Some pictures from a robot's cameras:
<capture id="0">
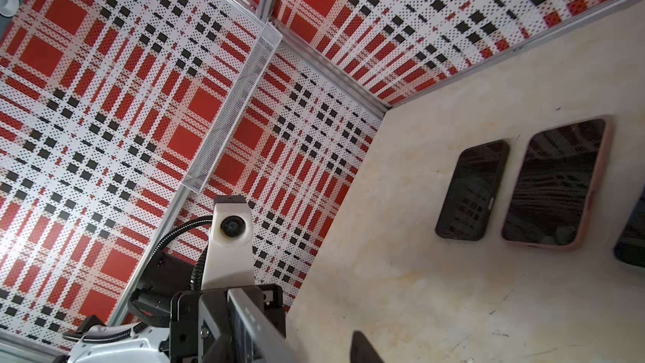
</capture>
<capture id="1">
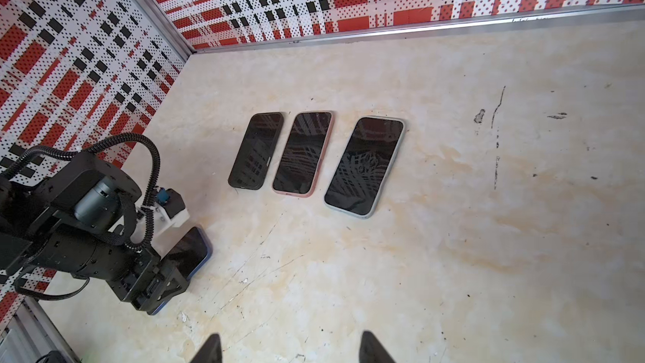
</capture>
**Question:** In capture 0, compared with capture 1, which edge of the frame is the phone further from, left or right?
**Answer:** left

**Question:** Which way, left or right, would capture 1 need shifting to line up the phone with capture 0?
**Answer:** right

